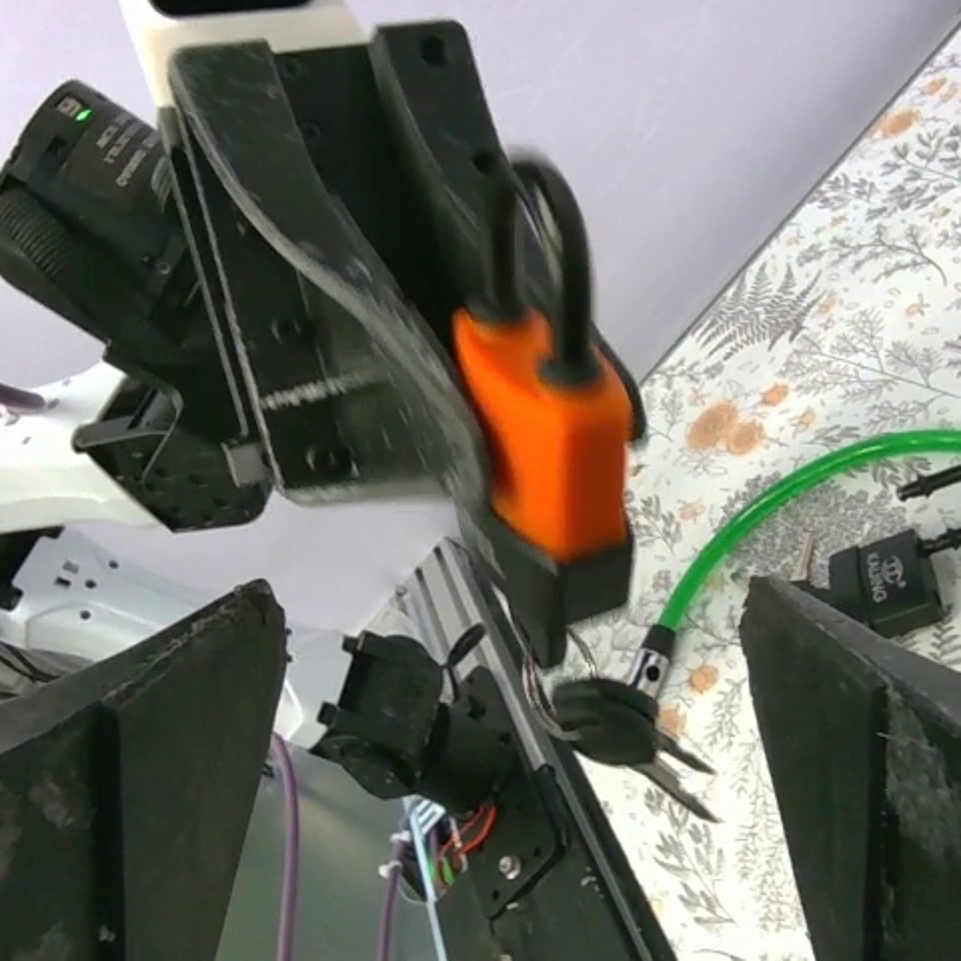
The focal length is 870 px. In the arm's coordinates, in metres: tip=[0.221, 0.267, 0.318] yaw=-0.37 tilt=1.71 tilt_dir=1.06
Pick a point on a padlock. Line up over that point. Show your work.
Padlock: pixel (551, 431)
Spot straight below the gripper: (512, 596)
Gap right in the image ≈ 0.030 m
Gap up in the image ≈ -0.002 m
Image right, in the arm's axes = (cos(yaw), sin(yaw)) = (cos(-0.37), sin(-0.37)) = (0.932, -0.362)
Image up, in the arm's axes = (-sin(yaw), cos(yaw)) = (0.362, 0.932)
Move = gap right × image right + gap up × image up = 0.030 × (0.932, -0.362) + (-0.002) × (0.362, 0.932) = (0.027, -0.013) m
New position = tip + move = (0.221, 0.267) + (0.027, -0.013) = (0.248, 0.254) m
Length of the move = √(0.027² + (-0.013)²) = 0.030 m
Lined up before the move (within 0.02 m)? 0.030 ≥ 0.02, so no
